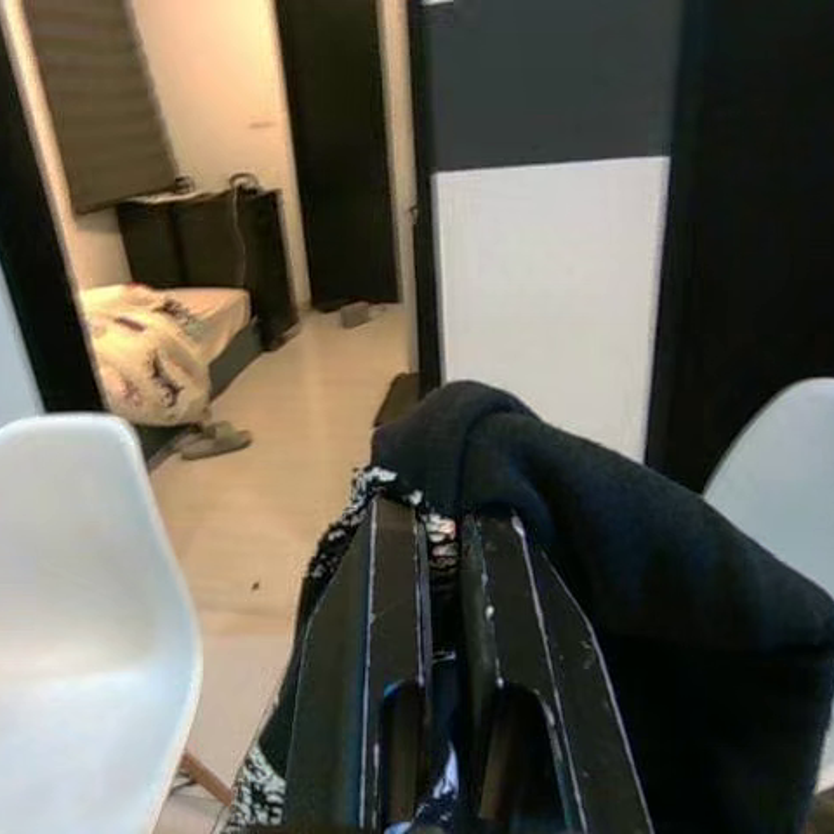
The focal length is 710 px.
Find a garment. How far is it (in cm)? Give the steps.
Pixel: (723, 643)
Endpoints: (478, 384), (811, 798)
Span in the image = sqrt((811 - 478)^2 + (798 - 384)^2) = 531 px
True span ≈ 8.0 cm
Depth = focal length * true span / span in the image = 710 * 8.0 / 531 = 10.7 cm
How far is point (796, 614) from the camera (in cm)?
9.8
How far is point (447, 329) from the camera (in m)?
1.21
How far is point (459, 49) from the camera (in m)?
1.03
